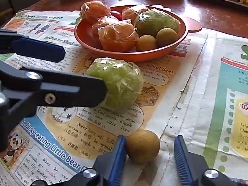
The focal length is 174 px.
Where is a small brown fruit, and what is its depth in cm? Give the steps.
Position in the image: (143, 146)
Endpoints: (142, 129), (142, 164)
Span in the image = 164 - 129 = 35 px
Real span: about 2.4 cm
Depth = focal length * real span / span in the image = 174 * 2.4 / 35 = 11.9 cm
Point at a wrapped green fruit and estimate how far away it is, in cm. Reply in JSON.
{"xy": [121, 85], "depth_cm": 12.7}
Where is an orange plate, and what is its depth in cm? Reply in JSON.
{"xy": [107, 50], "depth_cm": 18.1}
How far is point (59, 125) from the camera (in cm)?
14.2
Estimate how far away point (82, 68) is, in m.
0.191
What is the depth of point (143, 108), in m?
0.153
